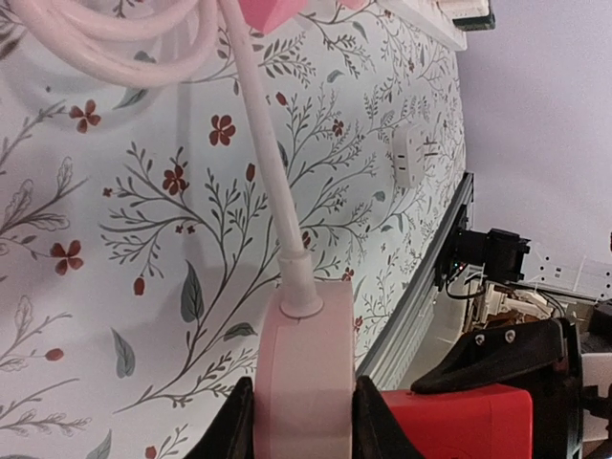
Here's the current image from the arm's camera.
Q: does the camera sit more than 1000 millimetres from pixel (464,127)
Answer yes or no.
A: no
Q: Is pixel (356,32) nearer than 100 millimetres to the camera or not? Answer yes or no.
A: no
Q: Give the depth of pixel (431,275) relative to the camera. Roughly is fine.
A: 498 millimetres
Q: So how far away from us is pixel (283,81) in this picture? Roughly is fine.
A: 182 millimetres
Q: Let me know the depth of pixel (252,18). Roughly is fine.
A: 137 millimetres
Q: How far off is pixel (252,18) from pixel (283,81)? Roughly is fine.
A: 49 millimetres
